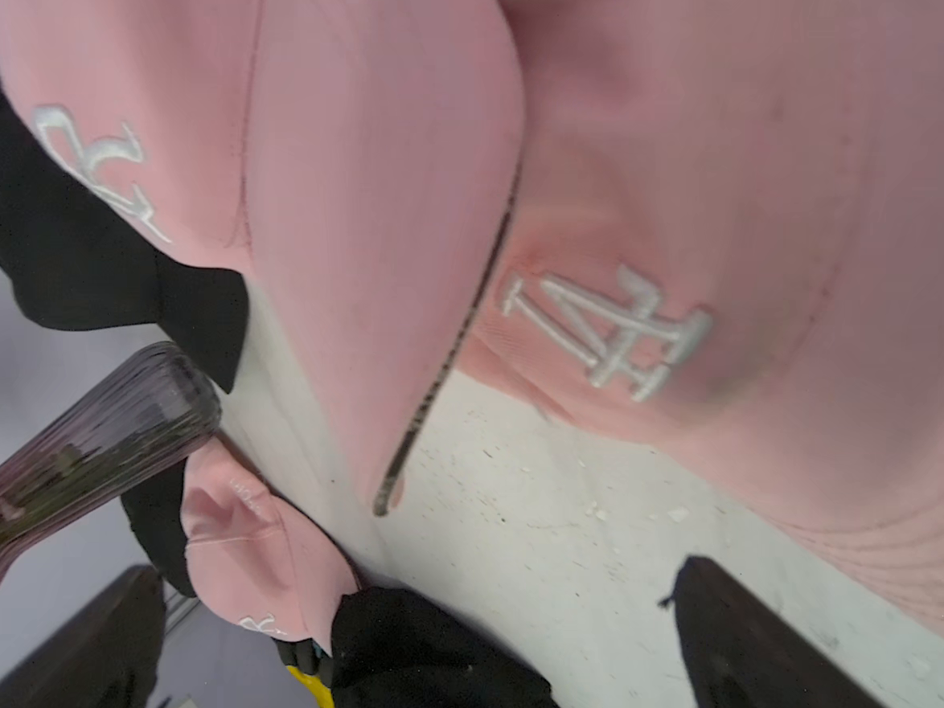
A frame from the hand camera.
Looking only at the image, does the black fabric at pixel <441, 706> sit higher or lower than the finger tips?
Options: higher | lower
lower
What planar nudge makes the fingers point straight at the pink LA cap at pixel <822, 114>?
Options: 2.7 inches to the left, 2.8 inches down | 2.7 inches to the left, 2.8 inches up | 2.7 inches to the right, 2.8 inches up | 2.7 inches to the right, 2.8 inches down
2.7 inches to the right, 2.8 inches up
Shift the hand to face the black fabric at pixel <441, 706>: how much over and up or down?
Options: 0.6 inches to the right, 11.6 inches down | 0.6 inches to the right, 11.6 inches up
0.6 inches to the right, 11.6 inches down
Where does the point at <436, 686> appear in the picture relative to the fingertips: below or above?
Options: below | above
below
